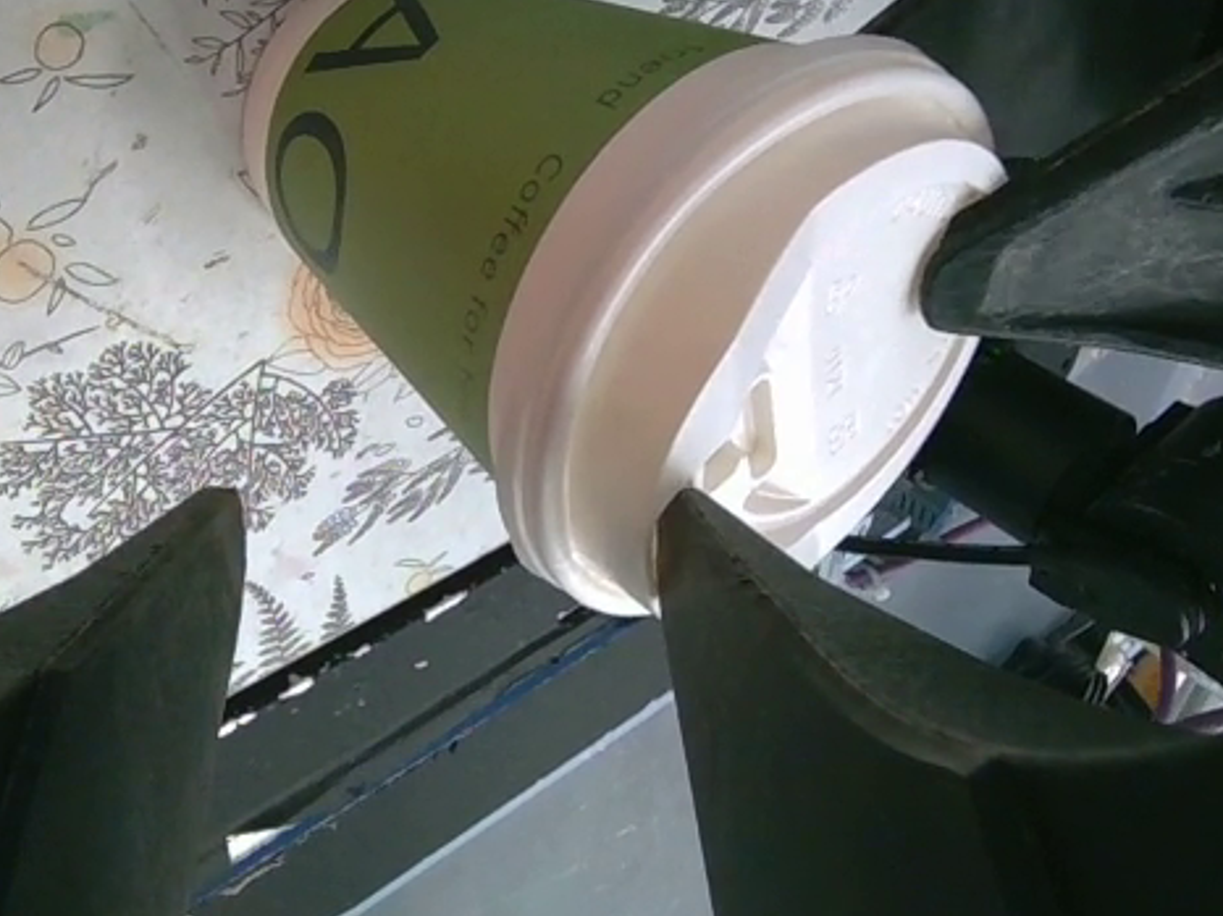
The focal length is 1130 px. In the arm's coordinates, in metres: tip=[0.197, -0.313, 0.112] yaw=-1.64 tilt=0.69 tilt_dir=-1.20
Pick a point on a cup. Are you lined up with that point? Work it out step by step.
Cup: at (484, 185)
Spot straight below the gripper: (453, 497)
Error right in the image ~ 0.019 m
Error up in the image ~ 0.032 m
Image right, in the arm's axes = (cos(yaw), sin(yaw)) = (cos(-1.64), sin(-1.64)) = (-0.069, -0.998)
Image up, in the arm's axes = (-sin(yaw), cos(yaw)) = (0.998, -0.069)
Move = error right * image right + error up * image up = 0.019 * (-0.069, -0.998) + 0.032 * (0.998, -0.069) = (0.031, -0.021) m
Target = tip + move = (0.197, -0.313) + (0.031, -0.021) = (0.228, -0.334) m
Distance to move = sqrt(0.031**2 + (-0.021)**2) = 0.037 m
Lined up (within 0.02 m)? 0.037 >= 0.02, so no
